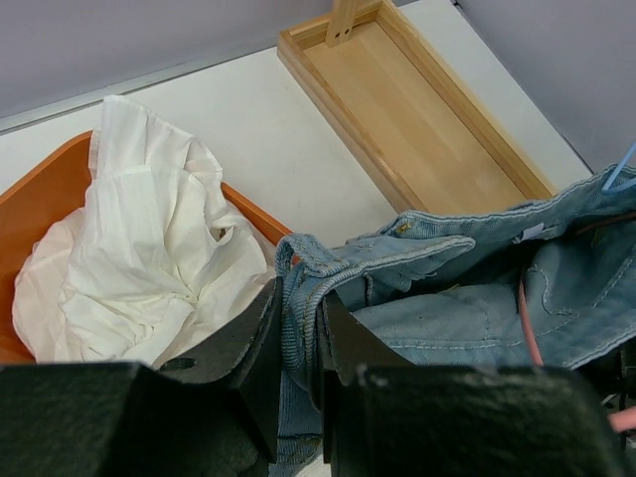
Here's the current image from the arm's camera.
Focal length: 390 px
Comparing the point at (x=165, y=187) and the point at (x=537, y=158), the more distant object is the point at (x=537, y=158).
Ranking the point at (x=244, y=455) and the point at (x=341, y=314) by depth, the farther comes out as the point at (x=341, y=314).
As for the point at (x=386, y=240) and the point at (x=143, y=181), the farther away is the point at (x=143, y=181).
